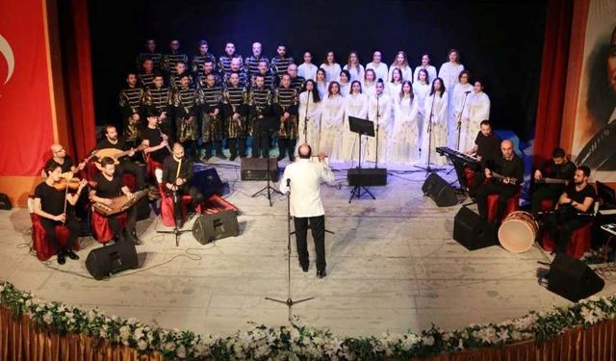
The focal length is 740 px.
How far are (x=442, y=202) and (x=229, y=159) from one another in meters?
4.51

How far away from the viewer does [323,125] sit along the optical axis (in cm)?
1398

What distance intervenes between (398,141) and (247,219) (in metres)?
4.17

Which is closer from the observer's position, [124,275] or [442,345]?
[442,345]

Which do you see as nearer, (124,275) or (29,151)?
(124,275)

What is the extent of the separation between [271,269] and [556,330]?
12.3 ft

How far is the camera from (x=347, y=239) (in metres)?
10.4

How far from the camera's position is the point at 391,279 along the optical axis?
911 centimetres

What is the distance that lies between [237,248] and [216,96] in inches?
181

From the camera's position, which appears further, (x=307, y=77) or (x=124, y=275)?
(x=307, y=77)

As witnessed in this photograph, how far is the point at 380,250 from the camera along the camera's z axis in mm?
9977

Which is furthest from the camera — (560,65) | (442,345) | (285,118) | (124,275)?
(285,118)

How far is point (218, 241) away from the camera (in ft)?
33.7

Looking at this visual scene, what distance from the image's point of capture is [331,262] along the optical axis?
960 centimetres

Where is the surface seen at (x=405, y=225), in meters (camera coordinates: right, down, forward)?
(1.43, 0.66, 10.90)

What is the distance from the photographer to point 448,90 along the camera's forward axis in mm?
13992

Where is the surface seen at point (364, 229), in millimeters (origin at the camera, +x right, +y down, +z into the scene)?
(810, 706, 10695)

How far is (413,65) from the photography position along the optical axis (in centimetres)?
1499

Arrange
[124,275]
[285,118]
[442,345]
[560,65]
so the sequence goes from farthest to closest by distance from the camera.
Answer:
[285,118], [560,65], [124,275], [442,345]

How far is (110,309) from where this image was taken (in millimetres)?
8352

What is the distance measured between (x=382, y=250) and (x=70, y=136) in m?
5.13

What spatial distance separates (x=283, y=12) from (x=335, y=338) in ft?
31.4

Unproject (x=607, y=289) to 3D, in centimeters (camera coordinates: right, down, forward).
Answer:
(358, 130, 888)
